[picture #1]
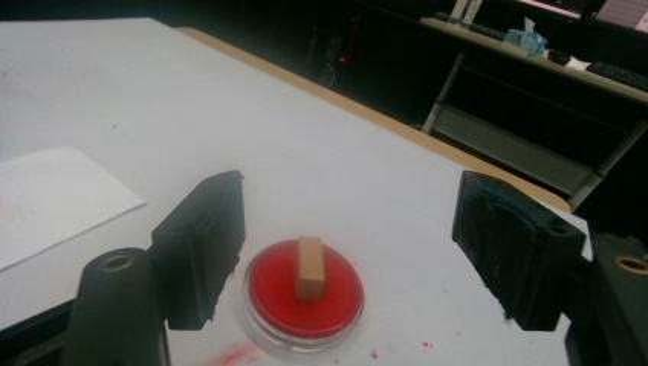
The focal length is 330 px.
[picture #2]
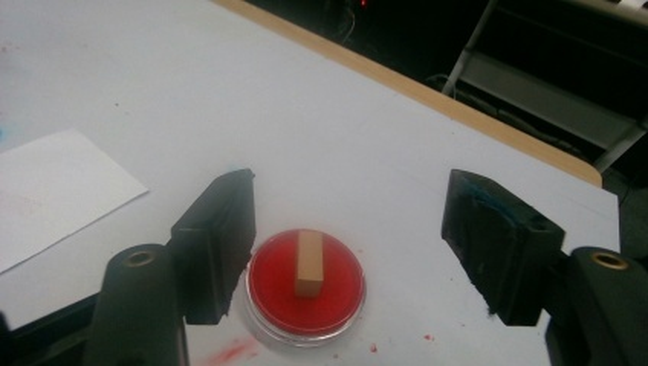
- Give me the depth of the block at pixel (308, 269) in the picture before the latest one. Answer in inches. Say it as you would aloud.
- eight inches
